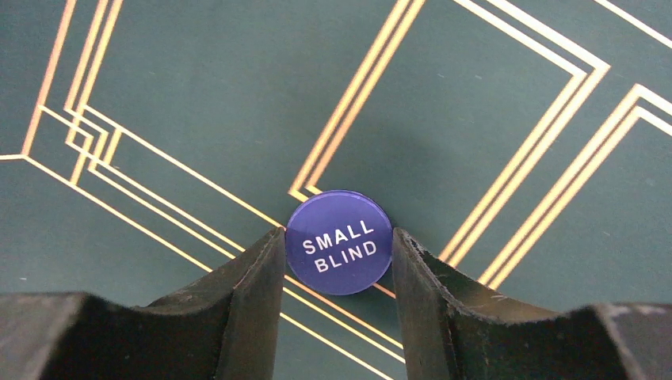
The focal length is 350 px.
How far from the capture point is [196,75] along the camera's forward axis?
14.6 centimetres

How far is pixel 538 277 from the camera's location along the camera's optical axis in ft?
0.482

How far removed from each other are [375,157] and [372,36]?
0.155 ft

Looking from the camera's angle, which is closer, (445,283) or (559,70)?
(445,283)

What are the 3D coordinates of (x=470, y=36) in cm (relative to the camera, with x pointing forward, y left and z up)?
(12.9, -4.8, 6.0)

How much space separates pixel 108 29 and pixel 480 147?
0.541 ft

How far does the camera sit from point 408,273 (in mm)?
109

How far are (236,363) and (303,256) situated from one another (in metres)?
0.078

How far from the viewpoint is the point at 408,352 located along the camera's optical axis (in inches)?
4.36

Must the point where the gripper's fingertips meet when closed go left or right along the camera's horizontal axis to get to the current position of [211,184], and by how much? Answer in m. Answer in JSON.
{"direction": "left", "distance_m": 0.058}

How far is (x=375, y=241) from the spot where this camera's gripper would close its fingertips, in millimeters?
17

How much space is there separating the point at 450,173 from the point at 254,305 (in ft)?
0.309

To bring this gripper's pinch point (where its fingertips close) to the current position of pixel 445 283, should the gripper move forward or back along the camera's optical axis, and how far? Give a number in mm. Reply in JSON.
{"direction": "back", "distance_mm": 60}

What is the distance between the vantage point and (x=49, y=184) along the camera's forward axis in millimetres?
168

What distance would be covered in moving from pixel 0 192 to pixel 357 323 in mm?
192

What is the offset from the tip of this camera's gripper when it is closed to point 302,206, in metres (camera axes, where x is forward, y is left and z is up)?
(-0.001, 0.015, 0.021)

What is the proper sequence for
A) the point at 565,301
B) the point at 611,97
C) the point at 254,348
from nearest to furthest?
the point at 254,348
the point at 611,97
the point at 565,301

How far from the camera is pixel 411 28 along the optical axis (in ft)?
0.431

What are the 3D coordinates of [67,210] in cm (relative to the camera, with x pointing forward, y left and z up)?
(17.0, 13.8, -0.8)

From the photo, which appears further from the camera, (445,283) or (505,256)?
(505,256)

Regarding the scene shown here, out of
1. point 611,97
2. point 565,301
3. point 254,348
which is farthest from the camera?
point 565,301

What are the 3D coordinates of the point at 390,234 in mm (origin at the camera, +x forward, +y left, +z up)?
(146, -20, -17)

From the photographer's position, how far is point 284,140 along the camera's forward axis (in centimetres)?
14.8

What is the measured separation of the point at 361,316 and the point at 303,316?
0.028 meters

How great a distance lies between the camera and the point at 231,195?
0.157 meters

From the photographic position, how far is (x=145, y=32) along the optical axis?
0.145 m
